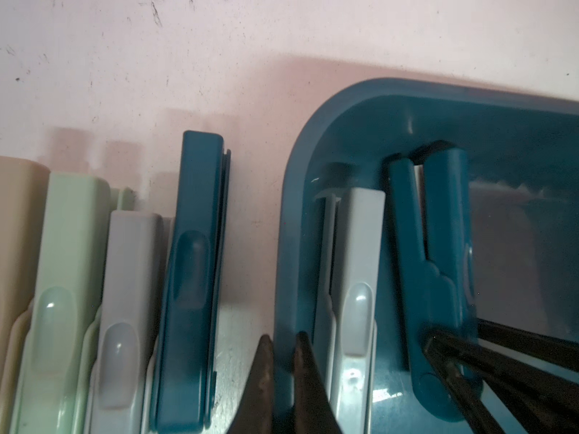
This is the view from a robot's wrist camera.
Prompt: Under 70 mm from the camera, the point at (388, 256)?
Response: no

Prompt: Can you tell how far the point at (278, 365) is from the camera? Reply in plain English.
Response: From where the picture was taken, the point at (278, 365) is about 85 mm away.

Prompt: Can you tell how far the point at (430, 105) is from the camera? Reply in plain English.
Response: The range from the camera to the point at (430, 105) is 120 mm.

